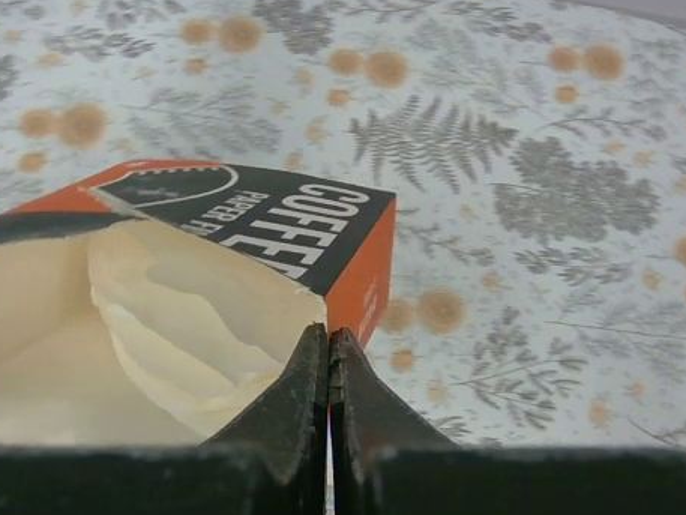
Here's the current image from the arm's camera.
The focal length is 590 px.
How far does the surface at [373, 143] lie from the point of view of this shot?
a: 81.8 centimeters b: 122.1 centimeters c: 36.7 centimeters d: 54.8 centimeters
d
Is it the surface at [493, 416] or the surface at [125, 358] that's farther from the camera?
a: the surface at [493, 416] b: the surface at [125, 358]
a
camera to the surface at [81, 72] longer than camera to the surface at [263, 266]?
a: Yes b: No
a
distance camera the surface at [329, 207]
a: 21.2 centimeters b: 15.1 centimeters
a
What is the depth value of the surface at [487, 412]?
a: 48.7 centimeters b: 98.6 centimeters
a
